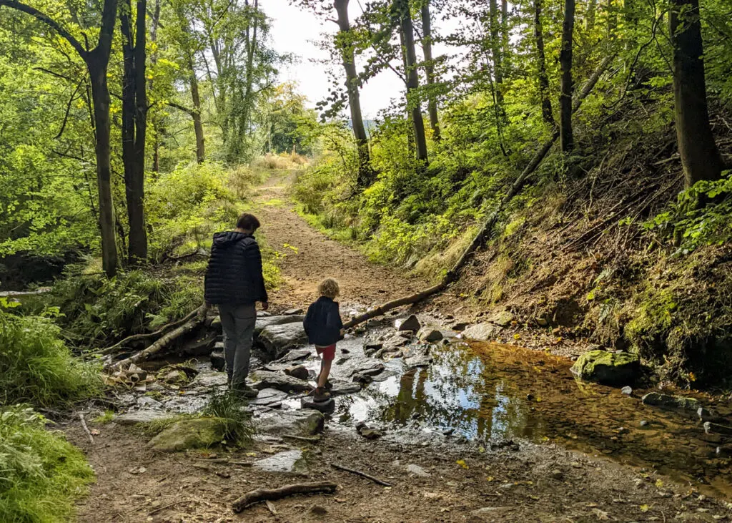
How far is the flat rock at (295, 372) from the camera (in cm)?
686.7
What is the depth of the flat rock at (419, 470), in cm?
409.0
